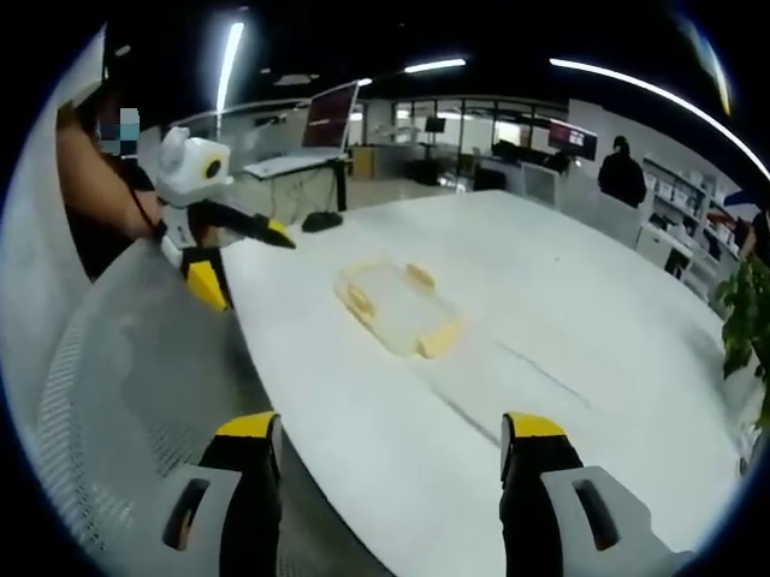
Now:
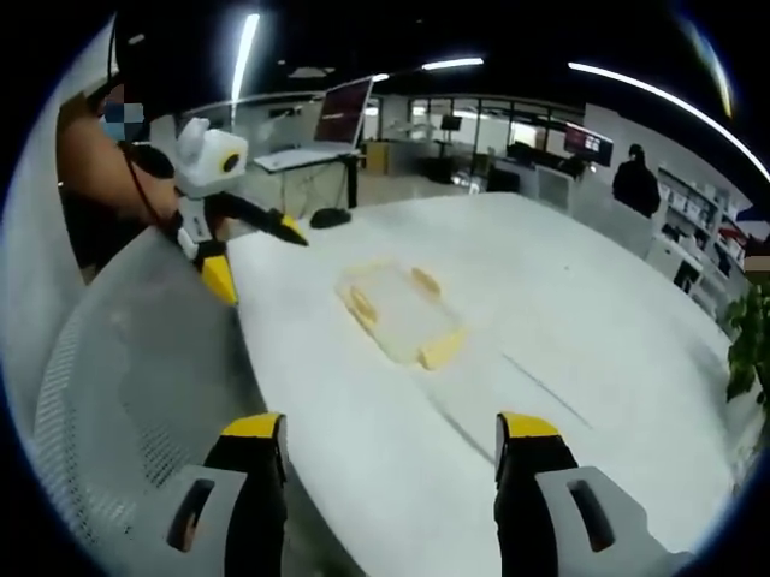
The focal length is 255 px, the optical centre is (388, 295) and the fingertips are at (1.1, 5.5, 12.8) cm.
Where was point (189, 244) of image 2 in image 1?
[173, 251]
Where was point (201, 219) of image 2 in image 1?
[185, 226]
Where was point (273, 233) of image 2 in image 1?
[260, 238]
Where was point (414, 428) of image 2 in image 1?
[417, 415]
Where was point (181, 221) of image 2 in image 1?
[164, 230]
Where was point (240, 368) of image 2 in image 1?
[241, 368]
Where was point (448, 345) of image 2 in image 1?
[446, 335]
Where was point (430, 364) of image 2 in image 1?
[429, 353]
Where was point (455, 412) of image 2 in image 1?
[456, 397]
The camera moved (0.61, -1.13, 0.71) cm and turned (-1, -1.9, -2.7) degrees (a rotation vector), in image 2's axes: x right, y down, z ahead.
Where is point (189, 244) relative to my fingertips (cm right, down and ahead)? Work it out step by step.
Match in image 1: (173, 251)
Lens distortion: too large to triangulate
Estimated depth ~ 18.9 cm
Right of the camera ~ -19.4 cm
Down from the camera ~ -5.0 cm
Offset = (right, down, depth) - fingertips = (-19.4, -5.0, 18.9) - (1.1, 5.5, 12.8) = (-20.5, -10.5, 6.1) cm
Between the fingers? no
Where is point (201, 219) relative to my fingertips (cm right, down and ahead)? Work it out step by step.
Match in image 1: (185, 226)
Lens distortion: too large to triangulate
Estimated depth ~ 20.4 cm
Right of the camera ~ -19.4 cm
Down from the camera ~ -7.9 cm
Offset = (right, down, depth) - fingertips = (-19.4, -7.9, 20.4) - (1.1, 5.5, 12.8) = (-20.5, -13.4, 7.6) cm
Between the fingers? no
